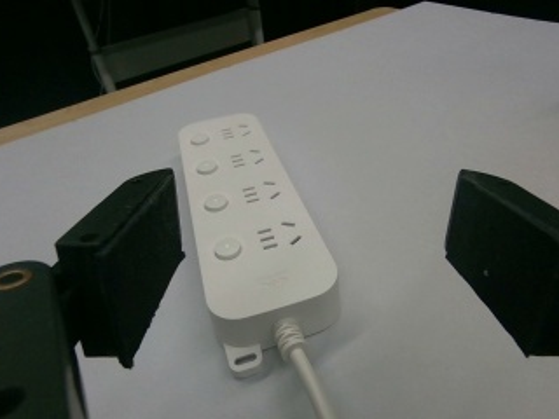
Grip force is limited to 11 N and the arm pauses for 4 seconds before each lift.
<question>How much is the distance from the strip @ (255, 222) to the surface at (514, 224)? Give it in centimetres. Reply in plain English.</question>
<answer>The strip @ (255, 222) and the surface at (514, 224) sit about 16.1 centimetres from each other.</answer>
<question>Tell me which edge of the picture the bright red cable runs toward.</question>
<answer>The cable is white, not red, and it runs toward the bottom edge.</answer>
<question>Of the surface at (51, 320) and the surface at (271, 381), which sits deeper in the scene? Reply in plain English.</question>
<answer>Between the surface at (51, 320) and the surface at (271, 381), the one lying at greater depth is the surface at (271, 381).</answer>
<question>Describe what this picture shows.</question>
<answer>A white power strip with four sockets and four round buttons lies on a pale tabletop between two dark gripper fingers.</answer>
<question>Figure out whether the surface at (360, 243) or the surface at (273, 105) is nearer the camera. Reply in plain English.</question>
<answer>The nearer to the camera, of the surface at (273, 105) and the surface at (360, 243), is the surface at (360, 243).</answer>
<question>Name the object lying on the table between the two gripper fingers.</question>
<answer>A white power strip</answer>
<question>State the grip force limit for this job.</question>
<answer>The grip force limit is 11 N.</answer>
<question>I'm trying to tell which is farther from the camera, the strip @ (255, 222) or the surface at (448, 124). Reply in plain English.</question>
<answer>As for the strip @ (255, 222) and the surface at (448, 124), the farther away is the surface at (448, 124).</answer>
